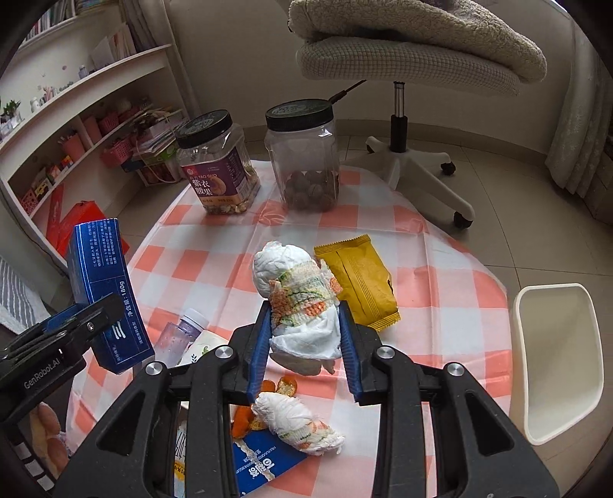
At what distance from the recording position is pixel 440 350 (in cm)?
20.7

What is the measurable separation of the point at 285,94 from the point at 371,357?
4.058 ft

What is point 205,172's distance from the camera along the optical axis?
32.8cm

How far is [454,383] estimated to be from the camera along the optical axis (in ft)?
0.182

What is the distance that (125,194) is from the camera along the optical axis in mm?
1108

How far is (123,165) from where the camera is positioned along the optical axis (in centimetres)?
101.5

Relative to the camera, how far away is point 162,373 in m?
0.061

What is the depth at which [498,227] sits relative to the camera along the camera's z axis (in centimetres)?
60.4

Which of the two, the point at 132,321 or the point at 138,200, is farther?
the point at 138,200

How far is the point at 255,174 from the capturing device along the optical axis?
41.9 centimetres

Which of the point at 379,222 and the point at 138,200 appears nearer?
the point at 379,222

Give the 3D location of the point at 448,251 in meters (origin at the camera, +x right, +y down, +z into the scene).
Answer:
(0.195, 0.001, 0.283)

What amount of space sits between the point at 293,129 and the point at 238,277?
20.6 centimetres

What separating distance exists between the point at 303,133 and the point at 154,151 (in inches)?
39.41

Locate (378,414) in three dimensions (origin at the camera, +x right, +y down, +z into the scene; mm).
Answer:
(70, 160, 181)

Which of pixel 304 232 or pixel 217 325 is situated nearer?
pixel 217 325

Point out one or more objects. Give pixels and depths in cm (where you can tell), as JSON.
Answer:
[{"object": "bench", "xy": [440, 268], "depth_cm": 26.7}, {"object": "yellow snack wrapper", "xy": [360, 283], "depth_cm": 25.4}, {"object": "white bin", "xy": [555, 360]}, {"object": "crushed clear bottle", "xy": [179, 333]}, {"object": "crumpled white tissue wad", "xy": [299, 295], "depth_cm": 10.7}, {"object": "blue biscuit wrapper", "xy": [260, 465]}]

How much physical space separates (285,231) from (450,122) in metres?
1.111
